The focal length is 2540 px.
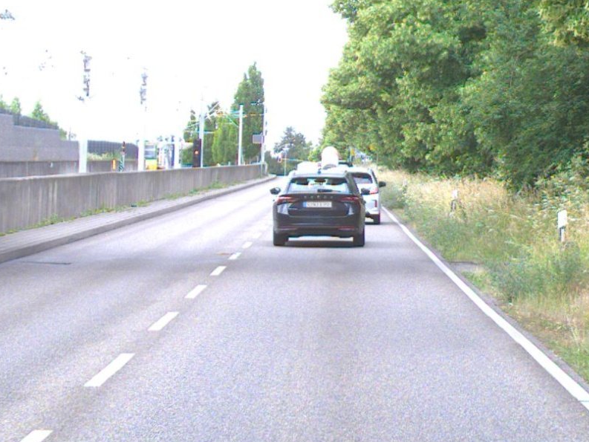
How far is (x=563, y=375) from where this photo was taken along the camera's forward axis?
19189 millimetres

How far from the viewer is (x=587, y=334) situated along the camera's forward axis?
2335cm

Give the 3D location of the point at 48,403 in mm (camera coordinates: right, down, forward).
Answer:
(-1618, 1196, 16864)

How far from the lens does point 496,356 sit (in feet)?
69.8

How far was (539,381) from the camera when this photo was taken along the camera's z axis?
18789mm

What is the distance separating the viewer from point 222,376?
62.4ft

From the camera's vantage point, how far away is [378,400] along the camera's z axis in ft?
56.1

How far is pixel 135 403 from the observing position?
16.8 metres

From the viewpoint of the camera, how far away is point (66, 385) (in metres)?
18.1

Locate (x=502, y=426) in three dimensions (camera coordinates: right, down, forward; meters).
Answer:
(1.27, 1.24, 15.47)

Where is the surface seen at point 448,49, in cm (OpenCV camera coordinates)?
(401, -445, 6628)

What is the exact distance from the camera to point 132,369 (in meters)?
19.6
